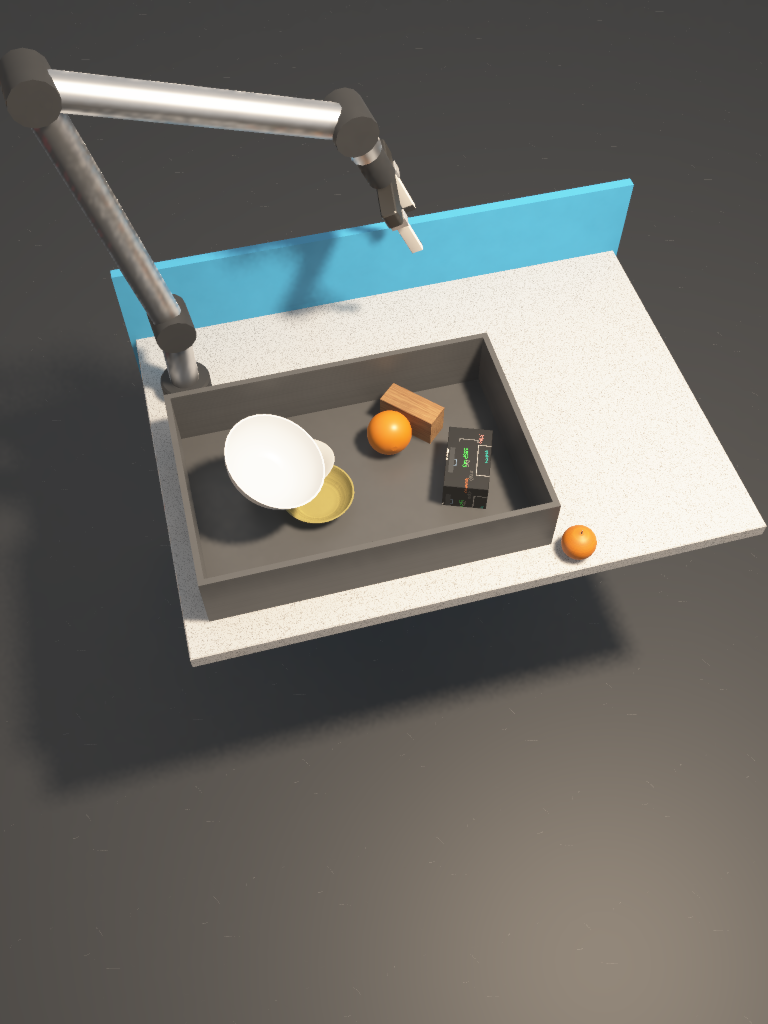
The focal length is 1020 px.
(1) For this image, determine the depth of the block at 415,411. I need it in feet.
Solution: around 6.1 feet
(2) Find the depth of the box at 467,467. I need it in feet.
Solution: around 5.8 feet
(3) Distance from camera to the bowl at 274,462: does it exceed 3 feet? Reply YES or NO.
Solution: YES
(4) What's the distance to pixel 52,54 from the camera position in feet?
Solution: around 12.4 feet
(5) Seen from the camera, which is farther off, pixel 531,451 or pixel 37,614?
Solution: pixel 37,614
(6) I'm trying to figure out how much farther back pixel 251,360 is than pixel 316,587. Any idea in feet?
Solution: around 1.1 feet
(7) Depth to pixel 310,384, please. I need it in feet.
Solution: around 6.1 feet
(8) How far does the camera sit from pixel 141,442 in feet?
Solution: around 9.1 feet
